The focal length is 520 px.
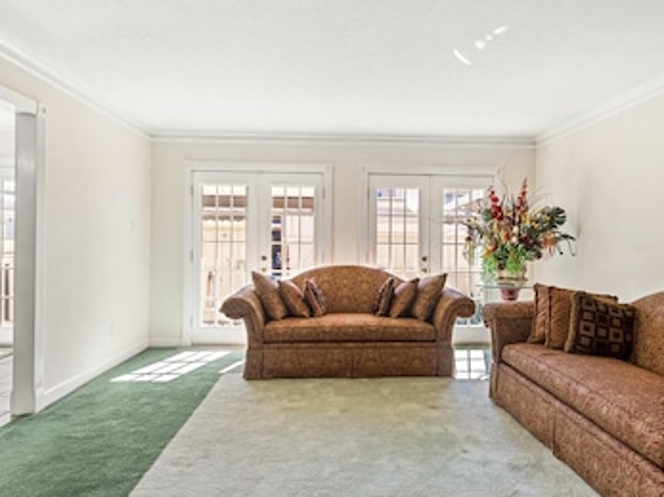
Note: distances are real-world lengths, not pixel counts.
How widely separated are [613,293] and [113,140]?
4.74m

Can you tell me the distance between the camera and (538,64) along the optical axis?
11.5 feet

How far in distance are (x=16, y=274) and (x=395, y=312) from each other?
3102 mm

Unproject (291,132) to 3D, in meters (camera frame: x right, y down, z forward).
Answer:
(-0.44, -1.30, 5.79)

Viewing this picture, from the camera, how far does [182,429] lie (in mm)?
3441

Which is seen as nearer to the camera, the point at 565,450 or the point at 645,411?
the point at 645,411

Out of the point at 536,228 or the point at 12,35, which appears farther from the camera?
the point at 536,228

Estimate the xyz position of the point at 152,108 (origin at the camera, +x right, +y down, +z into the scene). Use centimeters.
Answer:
(-167, -132, 489)

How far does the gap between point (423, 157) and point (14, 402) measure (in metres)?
4.52

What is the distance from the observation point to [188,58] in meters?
3.54

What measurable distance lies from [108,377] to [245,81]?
2826mm

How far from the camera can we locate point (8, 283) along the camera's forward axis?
20.1ft

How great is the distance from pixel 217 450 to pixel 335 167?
12.0 feet

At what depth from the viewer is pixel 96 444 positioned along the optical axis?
320 centimetres

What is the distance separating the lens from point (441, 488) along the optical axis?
257 cm

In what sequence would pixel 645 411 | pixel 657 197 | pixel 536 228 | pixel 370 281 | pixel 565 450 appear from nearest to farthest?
pixel 645 411 → pixel 565 450 → pixel 657 197 → pixel 536 228 → pixel 370 281

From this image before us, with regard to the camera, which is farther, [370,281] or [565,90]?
[370,281]

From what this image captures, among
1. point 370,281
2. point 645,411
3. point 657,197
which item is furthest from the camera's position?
point 370,281

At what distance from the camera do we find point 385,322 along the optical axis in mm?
4768

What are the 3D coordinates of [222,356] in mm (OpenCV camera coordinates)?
(-1130, 1127, 5525)

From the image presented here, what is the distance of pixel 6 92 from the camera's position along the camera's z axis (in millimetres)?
3359

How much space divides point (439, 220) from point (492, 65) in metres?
2.66

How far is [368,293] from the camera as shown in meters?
5.42
